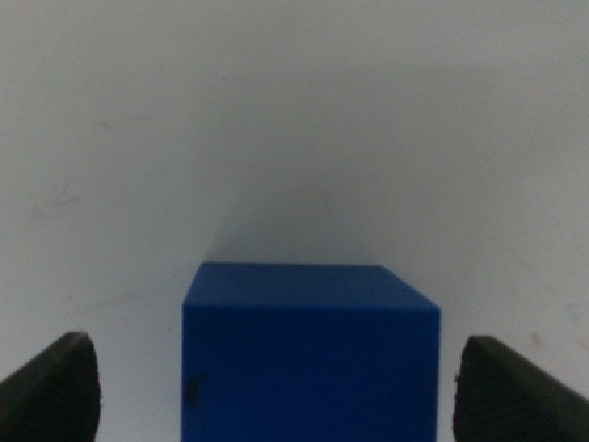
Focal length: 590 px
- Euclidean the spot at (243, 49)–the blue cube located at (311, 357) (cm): 8.5
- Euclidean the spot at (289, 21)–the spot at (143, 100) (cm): 4.4
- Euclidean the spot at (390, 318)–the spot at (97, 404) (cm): 6.1
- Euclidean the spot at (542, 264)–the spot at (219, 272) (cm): 9.0
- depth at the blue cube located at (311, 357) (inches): 4.5
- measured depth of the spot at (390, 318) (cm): 11.8
